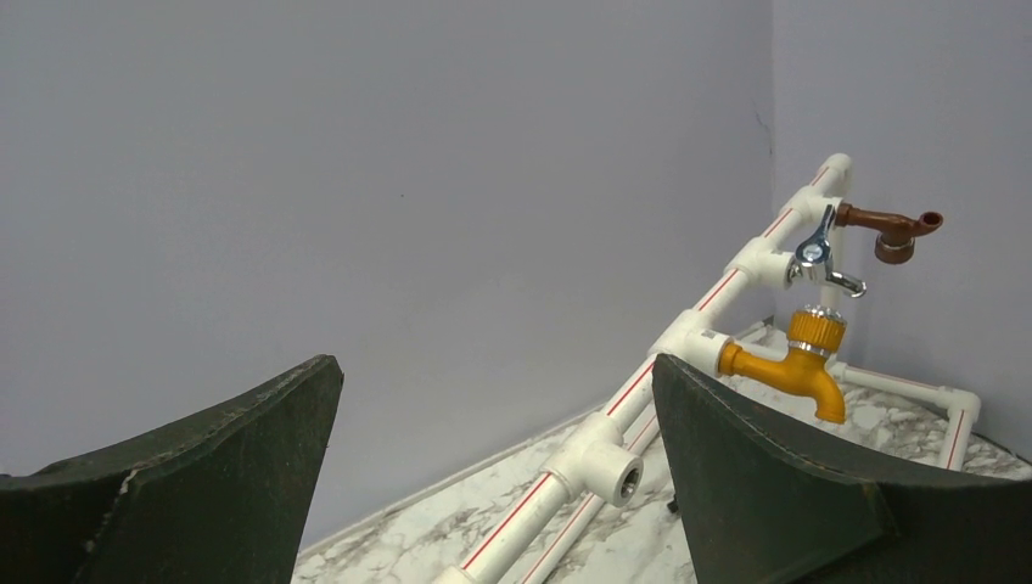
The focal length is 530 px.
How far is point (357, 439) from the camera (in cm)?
80.7
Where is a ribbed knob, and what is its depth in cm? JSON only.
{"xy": [818, 323], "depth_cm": 39.6}
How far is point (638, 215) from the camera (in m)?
0.846
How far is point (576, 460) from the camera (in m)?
0.368
